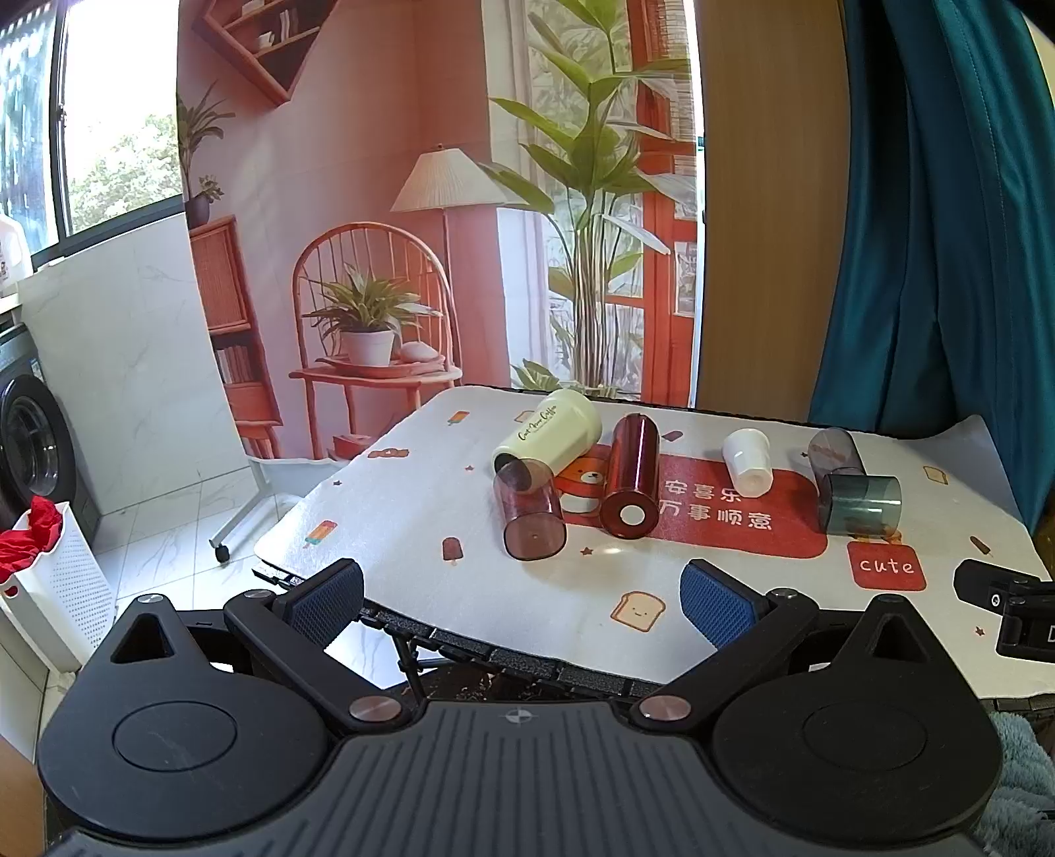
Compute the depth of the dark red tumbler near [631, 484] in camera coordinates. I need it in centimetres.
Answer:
50.0cm.
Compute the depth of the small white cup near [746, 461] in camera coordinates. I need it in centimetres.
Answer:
54.2cm.
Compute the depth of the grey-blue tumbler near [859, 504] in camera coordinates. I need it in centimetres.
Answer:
44.5cm.
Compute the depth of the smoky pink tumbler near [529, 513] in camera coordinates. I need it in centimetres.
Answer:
46.5cm.
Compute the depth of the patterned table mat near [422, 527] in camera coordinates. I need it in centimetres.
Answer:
54.6cm.
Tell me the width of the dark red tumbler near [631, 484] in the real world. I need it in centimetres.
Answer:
5.7cm.
